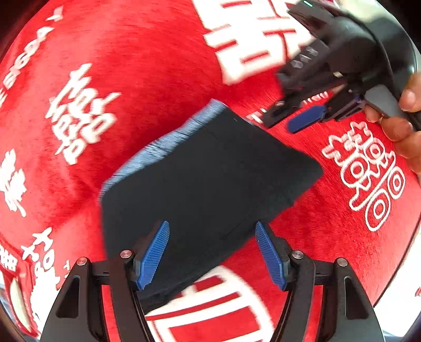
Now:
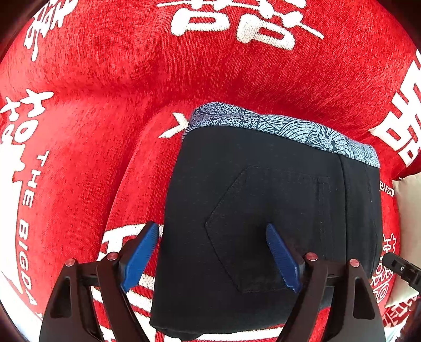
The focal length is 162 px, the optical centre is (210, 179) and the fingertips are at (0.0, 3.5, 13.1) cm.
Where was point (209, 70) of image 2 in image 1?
[102, 164]
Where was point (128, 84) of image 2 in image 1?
[81, 198]
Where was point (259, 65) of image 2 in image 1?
[116, 141]
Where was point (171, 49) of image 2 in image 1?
[79, 170]
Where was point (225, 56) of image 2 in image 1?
[99, 153]
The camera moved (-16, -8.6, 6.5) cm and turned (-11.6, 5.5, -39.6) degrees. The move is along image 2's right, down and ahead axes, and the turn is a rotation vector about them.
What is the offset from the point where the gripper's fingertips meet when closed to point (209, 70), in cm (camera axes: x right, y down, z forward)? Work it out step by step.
Match in image 1: (102, 164)
Lens distortion: too large to triangulate
Depth by eye ≈ 17.4 cm
Right of the camera ≈ -0.1 cm
Down from the camera ≈ -14.0 cm
From the fingertips = (right, down, depth) - fingertips = (-0.1, -14.0, 17.4) - (0.0, 3.5, 13.1) = (-0.1, -17.5, 4.3) cm
If I closed now, would that point be between the fingertips? no
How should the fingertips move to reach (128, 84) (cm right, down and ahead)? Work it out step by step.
Match in image 1: (81, 198)
Lens distortion: too large to triangulate
Depth by eye ≈ 19.6 cm
Right of the camera ≈ -12.6 cm
Down from the camera ≈ -14.6 cm
From the fingertips = (right, down, depth) - fingertips = (-12.6, -14.6, 19.6) - (0.0, 3.5, 13.1) = (-12.6, -18.1, 6.5) cm
If I closed now, would that point be between the fingertips? no
